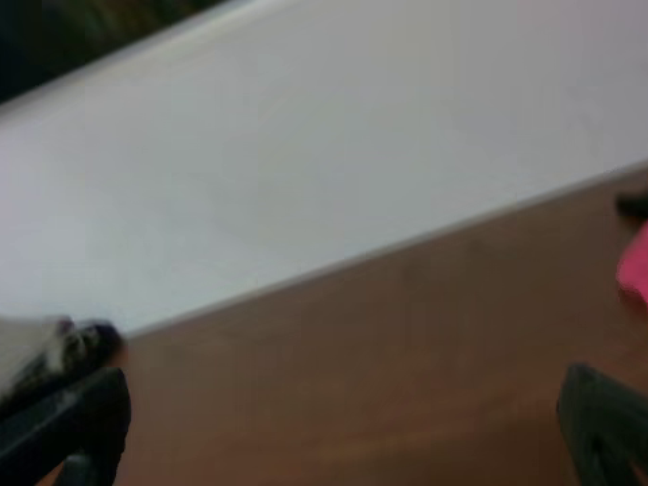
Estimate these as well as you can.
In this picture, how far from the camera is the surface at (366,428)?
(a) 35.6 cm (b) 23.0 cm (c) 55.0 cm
(a)
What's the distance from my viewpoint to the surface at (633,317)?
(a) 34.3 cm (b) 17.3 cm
(a)
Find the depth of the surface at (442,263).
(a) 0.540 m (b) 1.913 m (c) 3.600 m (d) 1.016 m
(a)
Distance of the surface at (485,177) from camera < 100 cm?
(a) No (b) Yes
(b)
